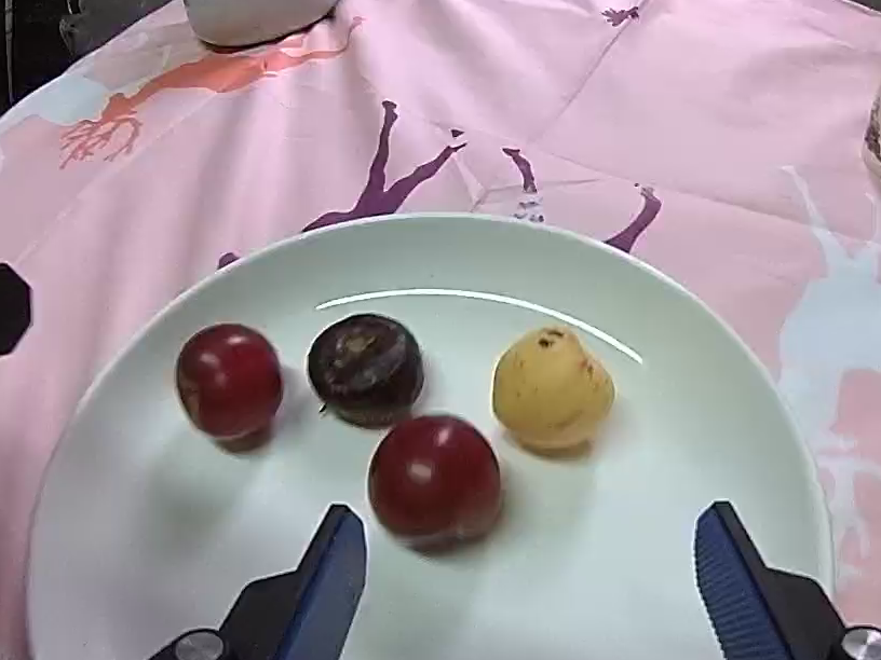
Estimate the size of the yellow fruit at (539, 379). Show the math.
Real span ≈ 4.0 cm
Edges: (510, 346), (593, 442)
Apparent span = √((593 − 510)² + (442 − 346)²) = 127 px
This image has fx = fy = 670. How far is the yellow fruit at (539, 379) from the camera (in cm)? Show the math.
Depth = focal length × real span ÷ apparent span = 670 × 4.0 ÷ 127 = 21.1 cm
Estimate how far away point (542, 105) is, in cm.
38.5
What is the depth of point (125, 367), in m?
0.215
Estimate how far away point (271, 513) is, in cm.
20.8
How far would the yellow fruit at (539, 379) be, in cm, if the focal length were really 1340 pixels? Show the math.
Depth = focal length × real span ÷ apparent span = 1340 × 4.0 ÷ 127 = 42.2 cm
